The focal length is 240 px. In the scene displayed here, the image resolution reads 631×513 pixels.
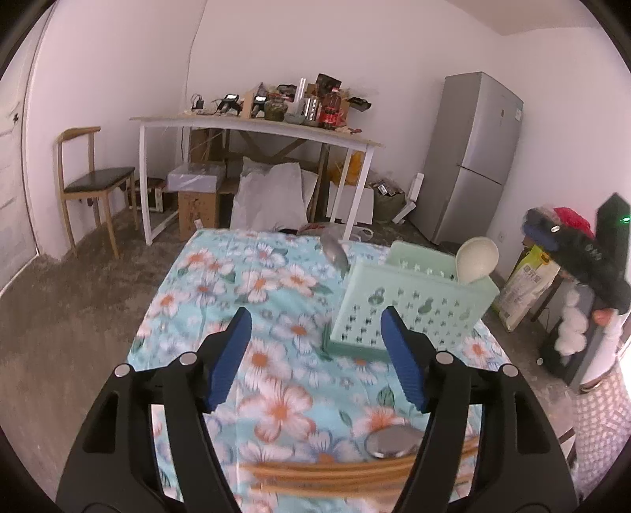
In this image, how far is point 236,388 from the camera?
199mm

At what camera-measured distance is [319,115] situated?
4.180 feet

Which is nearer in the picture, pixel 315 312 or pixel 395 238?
pixel 315 312

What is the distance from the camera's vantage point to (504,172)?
1.611 metres

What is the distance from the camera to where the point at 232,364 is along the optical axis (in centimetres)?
8.3

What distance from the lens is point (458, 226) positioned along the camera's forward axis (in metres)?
1.879

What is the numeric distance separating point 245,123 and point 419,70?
193.6 cm

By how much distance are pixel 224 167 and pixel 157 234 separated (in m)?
0.588

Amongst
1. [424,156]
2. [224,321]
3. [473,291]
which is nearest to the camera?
[473,291]

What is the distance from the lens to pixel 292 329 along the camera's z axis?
0.942 ft

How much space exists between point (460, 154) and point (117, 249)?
8.056 feet

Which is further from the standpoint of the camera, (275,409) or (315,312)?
(315,312)

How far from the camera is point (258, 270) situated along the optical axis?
36.7cm

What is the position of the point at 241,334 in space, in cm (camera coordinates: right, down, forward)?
(-3.3, 3.6, 9.8)

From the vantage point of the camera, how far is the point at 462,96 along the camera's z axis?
4.873 feet

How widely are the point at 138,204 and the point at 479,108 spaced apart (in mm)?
2722

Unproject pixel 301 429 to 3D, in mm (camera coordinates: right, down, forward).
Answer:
(-15, 170, 186)
